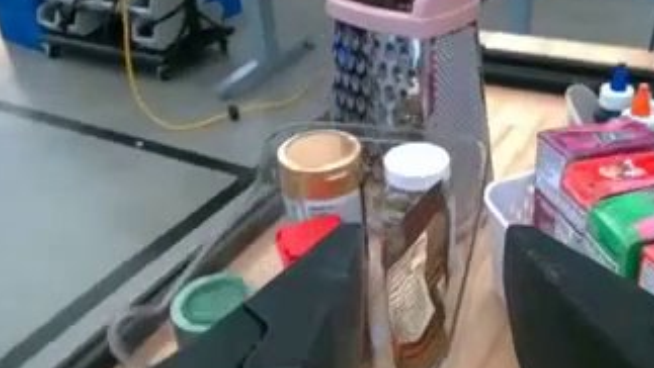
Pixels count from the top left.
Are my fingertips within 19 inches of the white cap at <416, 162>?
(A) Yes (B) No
(A) Yes
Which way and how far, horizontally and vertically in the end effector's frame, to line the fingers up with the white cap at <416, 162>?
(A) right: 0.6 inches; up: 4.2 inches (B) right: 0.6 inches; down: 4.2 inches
(B) right: 0.6 inches; down: 4.2 inches
